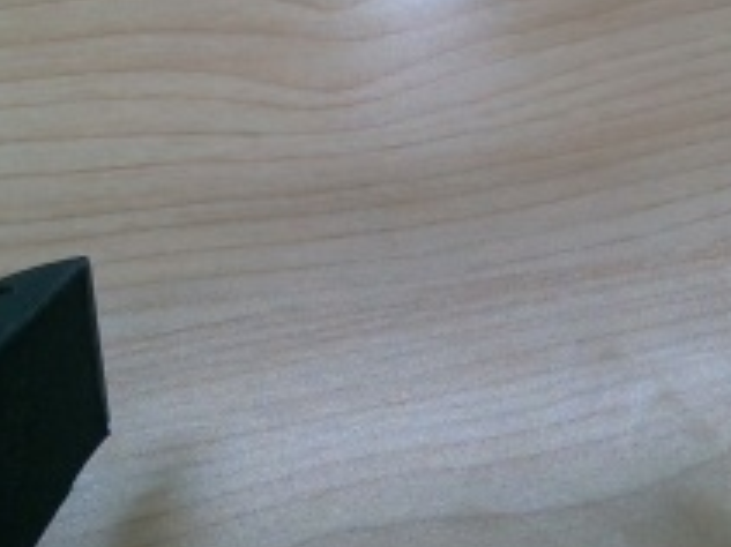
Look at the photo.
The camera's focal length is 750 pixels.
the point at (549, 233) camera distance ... 13 cm
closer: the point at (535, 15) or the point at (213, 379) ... the point at (213, 379)
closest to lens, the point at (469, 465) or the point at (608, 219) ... the point at (469, 465)
